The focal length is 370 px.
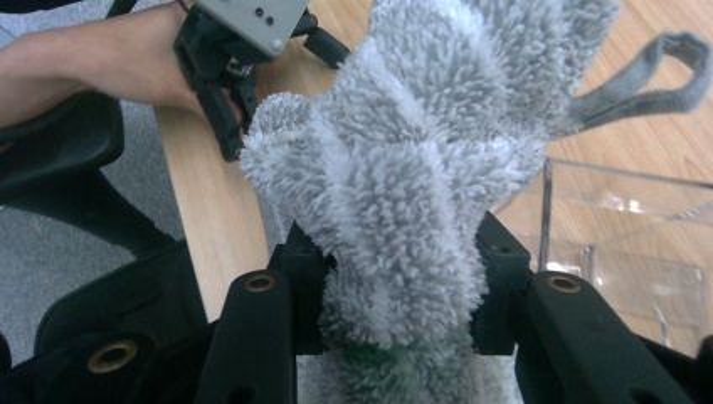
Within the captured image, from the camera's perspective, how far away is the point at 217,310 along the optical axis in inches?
11.00

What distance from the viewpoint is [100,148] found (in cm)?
28.4

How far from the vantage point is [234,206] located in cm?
30.3

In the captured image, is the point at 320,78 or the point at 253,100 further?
the point at 320,78

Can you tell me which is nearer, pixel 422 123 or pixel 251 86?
pixel 422 123

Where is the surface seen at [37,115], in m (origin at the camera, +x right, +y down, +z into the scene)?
(-0.231, -0.063, 0.264)

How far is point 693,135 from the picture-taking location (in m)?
0.285

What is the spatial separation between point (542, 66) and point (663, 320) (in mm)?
276

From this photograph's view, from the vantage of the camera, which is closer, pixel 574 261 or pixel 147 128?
pixel 574 261

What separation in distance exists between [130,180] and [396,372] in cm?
113.7

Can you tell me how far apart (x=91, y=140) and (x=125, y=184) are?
33.35 inches

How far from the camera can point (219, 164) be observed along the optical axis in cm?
31.4

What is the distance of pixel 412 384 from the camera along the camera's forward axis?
7.6 cm

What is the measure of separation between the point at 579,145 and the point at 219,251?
0.300 metres

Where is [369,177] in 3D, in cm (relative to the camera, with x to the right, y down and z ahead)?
(0.3, -0.5, 7.5)

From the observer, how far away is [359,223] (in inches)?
2.95

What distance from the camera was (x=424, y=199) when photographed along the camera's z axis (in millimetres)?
72

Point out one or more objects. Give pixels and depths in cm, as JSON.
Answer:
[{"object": "fluffy grey cloth", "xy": [421, 169], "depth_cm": 7.2}]
